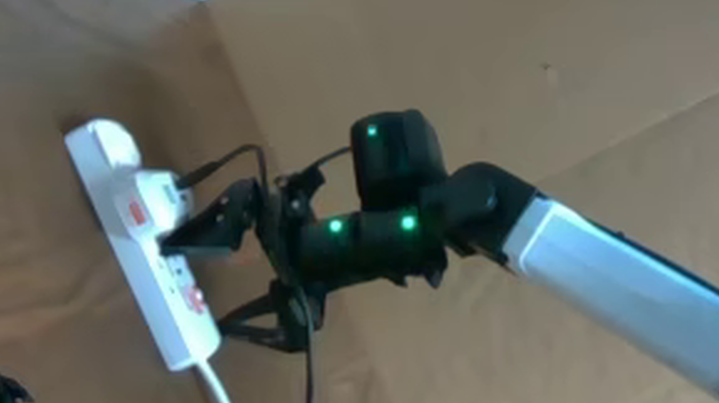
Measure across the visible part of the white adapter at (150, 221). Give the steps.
Physical size ≈ 20.2 cm
Edge pixels: (104, 121), (210, 351)
Size in pixels = sqrt((210 - 104)^2 + (351 - 121)^2) = 253 px
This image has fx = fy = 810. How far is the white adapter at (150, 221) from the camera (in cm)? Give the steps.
Depth = focal length * physical size / size in pixels = 810 * 20.2 / 253 = 64.7 cm
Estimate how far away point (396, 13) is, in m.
1.01
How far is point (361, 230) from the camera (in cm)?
61.4
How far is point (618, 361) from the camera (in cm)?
95.9
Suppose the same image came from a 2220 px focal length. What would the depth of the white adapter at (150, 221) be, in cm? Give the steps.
Depth = focal length * physical size / size in pixels = 2220 * 20.2 / 253 = 177.2 cm
